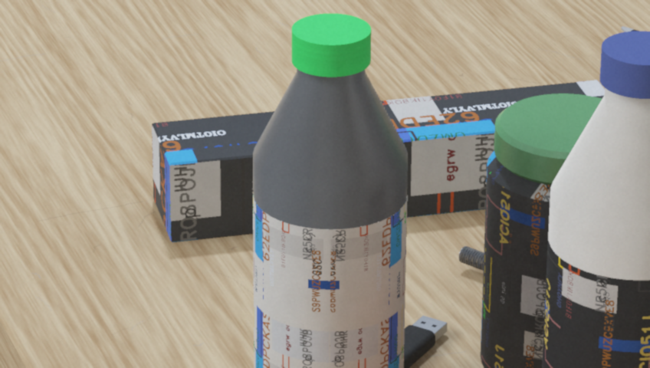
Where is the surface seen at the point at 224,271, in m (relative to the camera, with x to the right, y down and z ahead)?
(-0.044, 0.039, 1.246)

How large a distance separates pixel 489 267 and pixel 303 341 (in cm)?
9.5

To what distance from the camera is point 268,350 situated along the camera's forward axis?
1.10 m

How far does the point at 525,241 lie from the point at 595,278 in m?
0.11

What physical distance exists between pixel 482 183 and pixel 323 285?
237 millimetres

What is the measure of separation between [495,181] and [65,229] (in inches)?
9.82

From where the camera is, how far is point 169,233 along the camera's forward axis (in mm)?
1272

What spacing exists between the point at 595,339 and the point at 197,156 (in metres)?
0.29

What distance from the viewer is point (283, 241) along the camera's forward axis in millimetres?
1069

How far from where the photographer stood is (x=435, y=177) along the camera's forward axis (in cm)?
128.6

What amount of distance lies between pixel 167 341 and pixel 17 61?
0.30 meters

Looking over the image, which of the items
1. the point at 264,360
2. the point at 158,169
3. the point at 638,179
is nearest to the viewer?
the point at 638,179

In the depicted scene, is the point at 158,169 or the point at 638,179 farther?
the point at 158,169

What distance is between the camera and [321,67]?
3.435 feet

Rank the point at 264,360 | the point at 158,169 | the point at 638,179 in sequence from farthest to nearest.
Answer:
the point at 158,169 > the point at 264,360 > the point at 638,179

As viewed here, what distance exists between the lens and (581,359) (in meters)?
1.02

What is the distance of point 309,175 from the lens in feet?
3.46

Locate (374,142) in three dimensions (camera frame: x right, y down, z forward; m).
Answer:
(0.019, -0.015, 1.059)

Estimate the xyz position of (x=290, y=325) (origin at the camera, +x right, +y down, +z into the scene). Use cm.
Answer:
(-1.3, 5.5, 108.4)

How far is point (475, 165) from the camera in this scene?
4.226ft

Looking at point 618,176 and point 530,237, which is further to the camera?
point 530,237

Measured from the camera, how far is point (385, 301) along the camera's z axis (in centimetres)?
108.5
